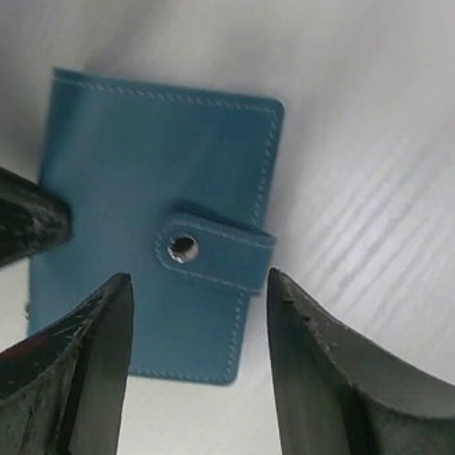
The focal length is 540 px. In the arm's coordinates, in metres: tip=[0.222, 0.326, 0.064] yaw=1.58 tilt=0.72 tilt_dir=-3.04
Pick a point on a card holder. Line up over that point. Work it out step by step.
Card holder: pixel (161, 169)
Where the gripper would land: (209, 258)
Error right in the image ≈ -0.016 m
Error up in the image ≈ 0.029 m
Image right, in the arm's axes = (cos(yaw), sin(yaw)) = (cos(1.58), sin(1.58)) = (-0.009, 1.000)
Image up, in the arm's axes = (-sin(yaw), cos(yaw)) = (-1.000, -0.009)
Move = error right · image right + error up · image up = -0.016 · (-0.009, 1.000) + 0.029 · (-1.000, -0.009) = (-0.029, -0.016) m
Goal = tip + move = (0.222, 0.326) + (-0.029, -0.016) = (0.193, 0.310) m
Distance to move = √((-0.029)² + (-0.016)²) = 0.033 m
Lined up before the move (within 0.02 m)? 0.033 ≥ 0.02, so no
